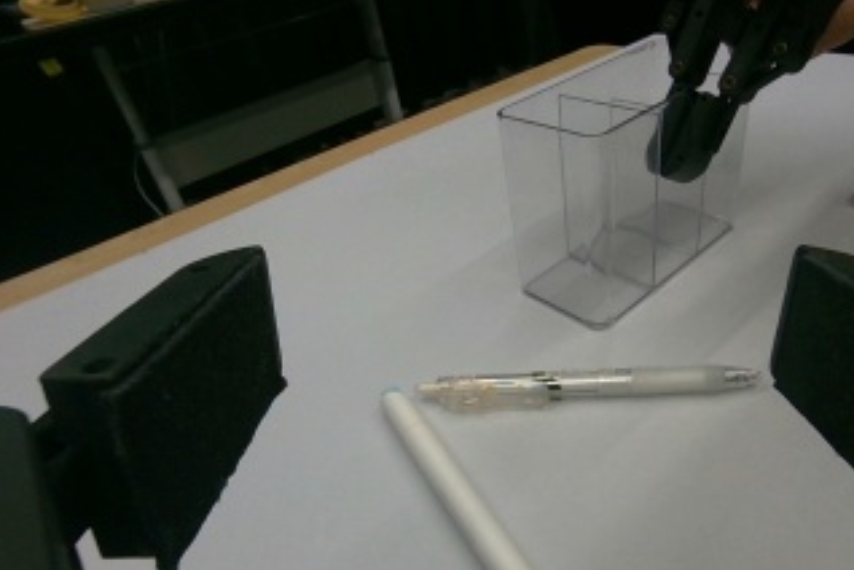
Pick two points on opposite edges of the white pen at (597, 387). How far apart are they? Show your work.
True span ≈ 14.9 cm
Endpoints: (420, 394), (755, 381)
Apparent span = √((755 - 420)² + (394 - 381)²) = 335 px
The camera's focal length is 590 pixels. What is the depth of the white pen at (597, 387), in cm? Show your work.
Distance = focal length · true span / apparent span = 590 · 14.9 / 335 = 26.2 cm
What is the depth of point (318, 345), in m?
0.317
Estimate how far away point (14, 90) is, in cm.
152.8
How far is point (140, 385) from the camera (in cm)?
6.5
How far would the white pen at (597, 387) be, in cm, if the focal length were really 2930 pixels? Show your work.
Distance = focal length · true span / apparent span = 2930 · 14.9 / 335 = 130.3 cm
